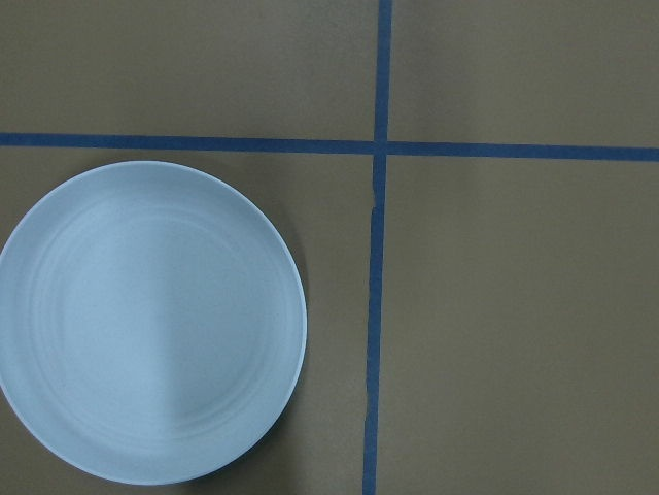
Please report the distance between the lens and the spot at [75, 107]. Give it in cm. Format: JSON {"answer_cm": 35.9}
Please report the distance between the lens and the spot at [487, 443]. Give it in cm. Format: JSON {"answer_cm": 36.0}
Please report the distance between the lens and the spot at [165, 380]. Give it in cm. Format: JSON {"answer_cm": 35.9}
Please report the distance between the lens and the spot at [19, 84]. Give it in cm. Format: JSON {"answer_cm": 35.9}
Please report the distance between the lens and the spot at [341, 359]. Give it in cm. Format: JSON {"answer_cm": 36.1}
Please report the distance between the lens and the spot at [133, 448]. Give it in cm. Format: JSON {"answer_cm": 35.2}
